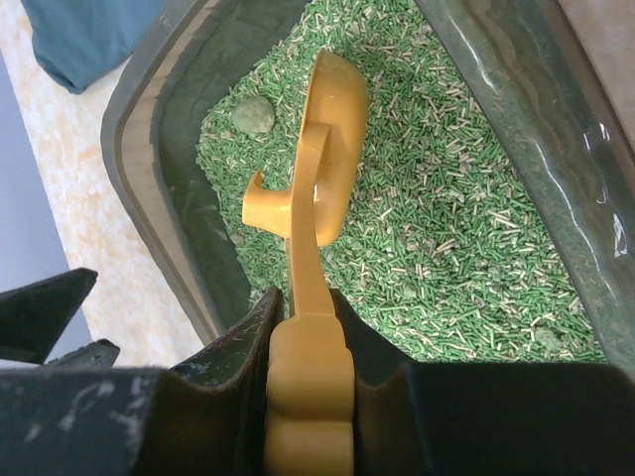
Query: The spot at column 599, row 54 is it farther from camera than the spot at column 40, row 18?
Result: No.
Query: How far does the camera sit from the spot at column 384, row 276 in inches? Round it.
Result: 9 inches.
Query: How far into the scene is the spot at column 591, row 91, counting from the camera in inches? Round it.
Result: 5 inches.
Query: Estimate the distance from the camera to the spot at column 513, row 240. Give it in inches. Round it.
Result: 8 inches.
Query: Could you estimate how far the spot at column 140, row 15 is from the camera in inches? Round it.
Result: 13 inches.
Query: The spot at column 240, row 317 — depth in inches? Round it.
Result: 12 inches.
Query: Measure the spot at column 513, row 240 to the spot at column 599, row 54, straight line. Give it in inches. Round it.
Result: 4 inches.
